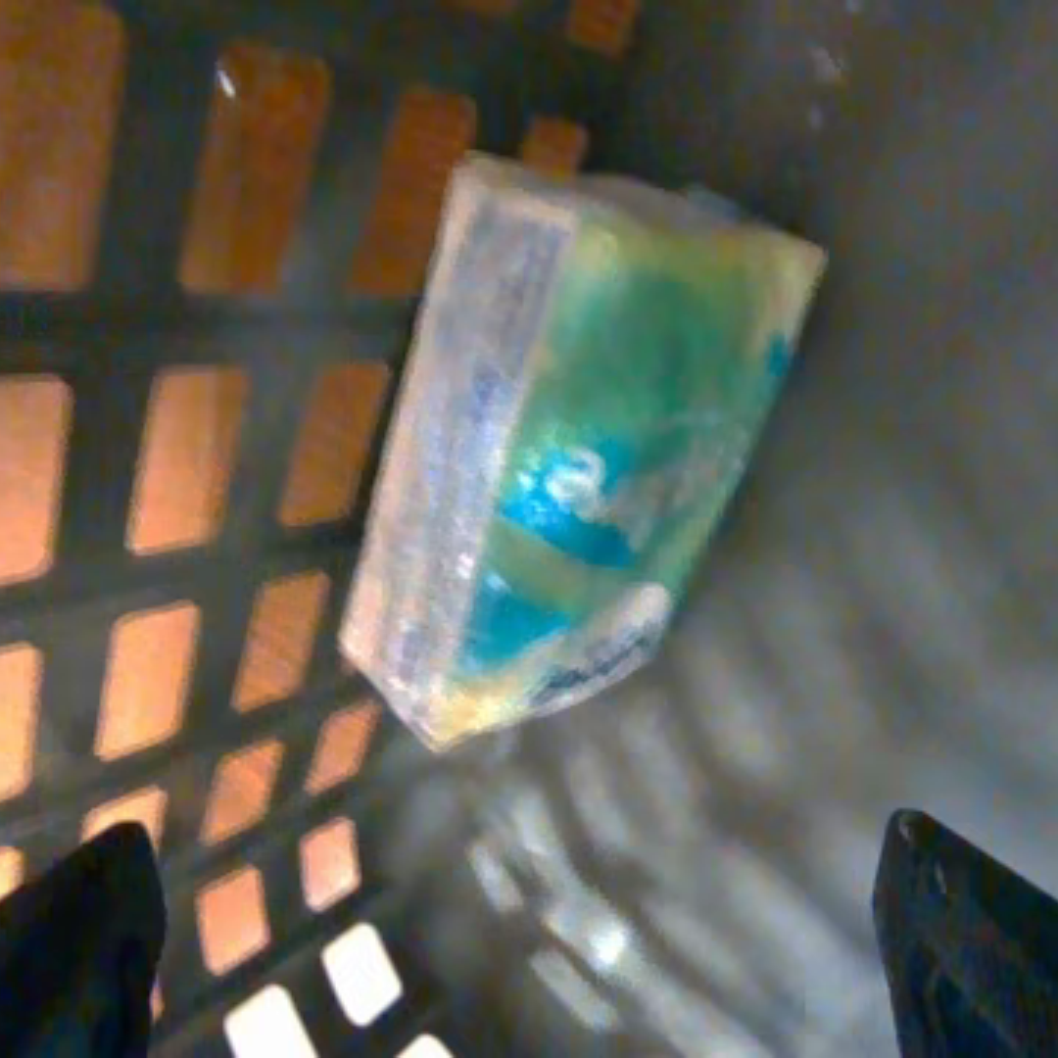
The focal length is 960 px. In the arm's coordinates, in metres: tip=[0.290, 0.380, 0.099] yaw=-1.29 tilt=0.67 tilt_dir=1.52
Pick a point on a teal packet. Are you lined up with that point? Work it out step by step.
Teal packet: pixel (618, 298)
Where the gripper would land, going straight down: (787, 662)
Error right in the picture ~ -0.006 m
Error up in the picture ~ 0.055 m
Picture right, in the arm's axes = (cos(yaw), sin(yaw)) = (cos(-1.29), sin(-1.29)) = (0.277, -0.961)
Picture up, in the arm's axes = (-sin(yaw), cos(yaw)) = (0.961, 0.277)
Move = error right * picture right + error up * picture up = -0.006 * (0.277, -0.961) + 0.055 * (0.961, 0.277) = (0.051, 0.021) m
New position = tip + move = (0.290, 0.380) + (0.051, 0.021) = (0.341, 0.401) m
Length of the move = sqrt(0.051**2 + 0.021**2) = 0.055 m
Lined up (within 0.02 m)? 0.055 >= 0.02, so no
